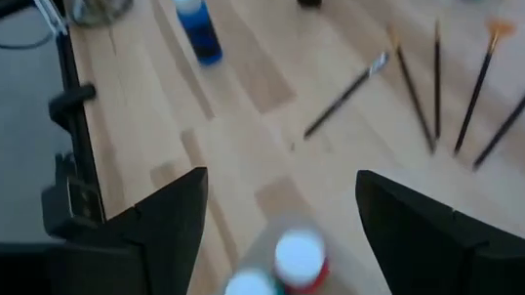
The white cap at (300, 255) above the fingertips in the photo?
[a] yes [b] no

[b]

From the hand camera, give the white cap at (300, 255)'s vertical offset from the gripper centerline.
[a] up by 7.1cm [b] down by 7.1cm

[b]

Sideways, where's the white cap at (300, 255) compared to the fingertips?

right by 1.4cm

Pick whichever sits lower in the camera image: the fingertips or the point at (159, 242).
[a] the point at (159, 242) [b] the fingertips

[a]

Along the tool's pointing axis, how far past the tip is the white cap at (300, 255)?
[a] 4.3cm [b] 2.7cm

[a]

